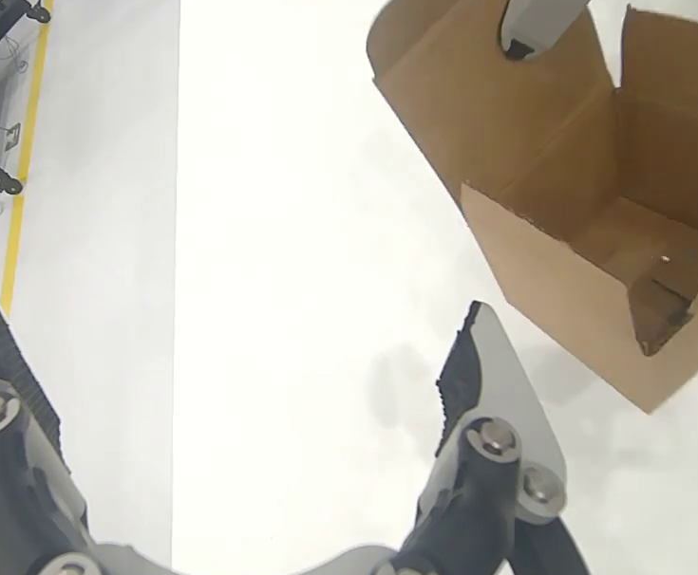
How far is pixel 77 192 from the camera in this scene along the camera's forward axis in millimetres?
1578

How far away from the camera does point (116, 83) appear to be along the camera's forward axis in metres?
1.628

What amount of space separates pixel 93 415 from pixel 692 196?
1471mm

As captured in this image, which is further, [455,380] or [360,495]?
[360,495]

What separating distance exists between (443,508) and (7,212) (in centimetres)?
232.7

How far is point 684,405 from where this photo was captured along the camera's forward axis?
0.289 metres

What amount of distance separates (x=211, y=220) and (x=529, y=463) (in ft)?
1.317

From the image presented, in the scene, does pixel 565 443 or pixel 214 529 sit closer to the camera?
pixel 565 443

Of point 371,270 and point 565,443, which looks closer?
point 565,443

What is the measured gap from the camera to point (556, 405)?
30.9 centimetres

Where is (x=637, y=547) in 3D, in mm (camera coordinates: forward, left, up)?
(277, -159, -144)

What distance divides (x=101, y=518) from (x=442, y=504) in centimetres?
145.9

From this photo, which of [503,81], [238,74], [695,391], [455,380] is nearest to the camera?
[455,380]

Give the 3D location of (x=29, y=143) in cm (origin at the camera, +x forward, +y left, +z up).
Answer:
(181.9, 145.1, 67.3)

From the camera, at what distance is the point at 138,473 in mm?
1162

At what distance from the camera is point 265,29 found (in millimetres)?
480

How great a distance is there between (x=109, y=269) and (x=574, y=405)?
4.702 feet

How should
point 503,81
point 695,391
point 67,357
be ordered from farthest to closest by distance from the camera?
point 67,357
point 695,391
point 503,81

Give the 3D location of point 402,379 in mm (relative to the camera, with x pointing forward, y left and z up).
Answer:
(345, -37, -66)

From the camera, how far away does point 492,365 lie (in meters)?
0.112

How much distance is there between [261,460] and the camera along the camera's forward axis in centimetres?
36.3

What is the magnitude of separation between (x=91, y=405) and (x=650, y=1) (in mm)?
1493

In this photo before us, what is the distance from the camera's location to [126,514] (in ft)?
3.755
